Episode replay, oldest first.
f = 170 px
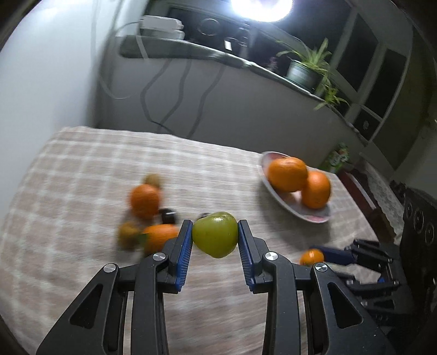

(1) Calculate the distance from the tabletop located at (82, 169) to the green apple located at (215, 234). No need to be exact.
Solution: 21 cm
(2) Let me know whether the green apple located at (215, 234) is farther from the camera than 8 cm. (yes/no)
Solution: Yes
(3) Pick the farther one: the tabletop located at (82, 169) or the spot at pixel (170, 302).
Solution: The tabletop located at (82, 169)
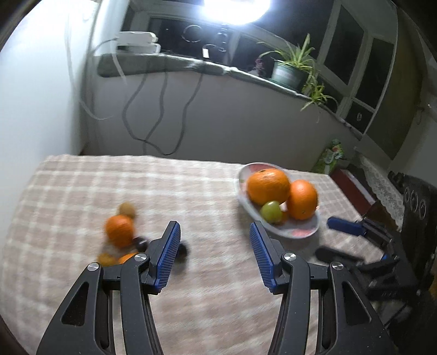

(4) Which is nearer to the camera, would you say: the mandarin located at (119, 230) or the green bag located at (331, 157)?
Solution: The mandarin
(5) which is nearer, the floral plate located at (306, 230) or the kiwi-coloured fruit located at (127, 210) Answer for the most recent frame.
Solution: The kiwi-coloured fruit
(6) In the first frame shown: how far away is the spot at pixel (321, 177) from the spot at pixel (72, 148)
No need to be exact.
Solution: 44 cm
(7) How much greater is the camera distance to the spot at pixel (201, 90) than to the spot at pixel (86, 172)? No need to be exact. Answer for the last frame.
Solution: 26 cm
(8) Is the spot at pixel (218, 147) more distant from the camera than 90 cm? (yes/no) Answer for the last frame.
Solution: No
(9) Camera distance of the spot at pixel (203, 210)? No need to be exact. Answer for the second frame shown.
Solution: 25 cm
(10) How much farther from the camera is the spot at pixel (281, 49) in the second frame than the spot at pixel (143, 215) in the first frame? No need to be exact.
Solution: 83 cm
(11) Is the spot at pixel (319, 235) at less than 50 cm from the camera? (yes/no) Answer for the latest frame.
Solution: Yes
